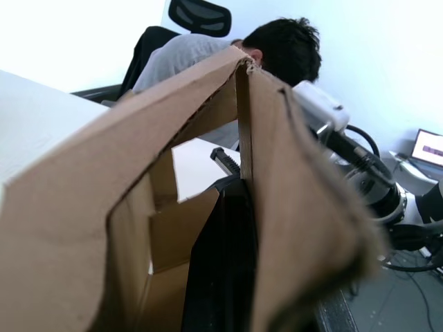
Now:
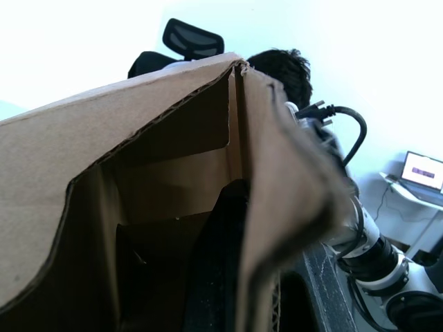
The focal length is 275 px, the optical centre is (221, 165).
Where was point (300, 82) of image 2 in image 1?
[308, 52]
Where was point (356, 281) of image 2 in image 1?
hidden
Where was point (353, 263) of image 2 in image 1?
hidden
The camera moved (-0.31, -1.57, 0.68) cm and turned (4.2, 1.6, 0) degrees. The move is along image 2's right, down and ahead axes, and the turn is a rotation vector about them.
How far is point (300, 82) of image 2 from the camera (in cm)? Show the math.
Match in image 1: (308, 52)
Lens distortion: small
Without the rotation = (308, 52) rotated by (-4.2, -1.6, 0) degrees = (297, 76)
Shift in y = 76 - 82 = -6 px, too small to triangulate
Estimated depth: about 91.0 cm
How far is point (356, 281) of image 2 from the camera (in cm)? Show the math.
Match in image 1: hidden, so can't triangulate
Estimated depth: about 33.6 cm
